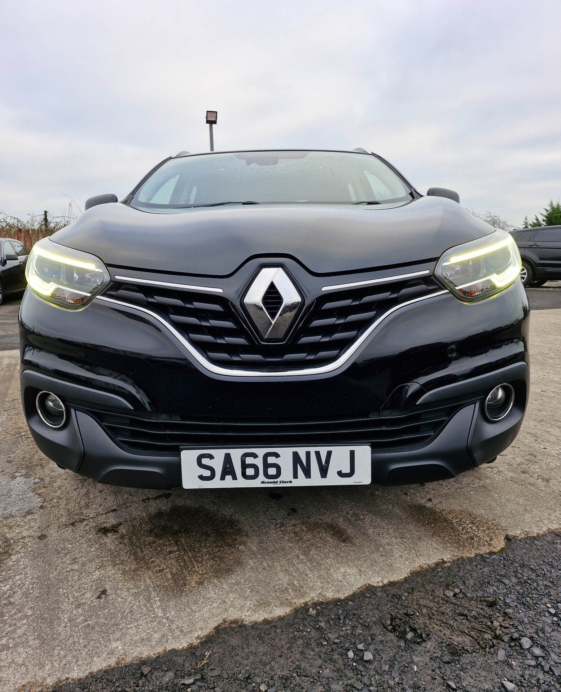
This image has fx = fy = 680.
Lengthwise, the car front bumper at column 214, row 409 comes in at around 153cm.
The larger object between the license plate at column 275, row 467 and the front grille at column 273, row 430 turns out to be the front grille.
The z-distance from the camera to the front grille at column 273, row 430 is 205cm.
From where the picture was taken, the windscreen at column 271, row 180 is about 309cm away.
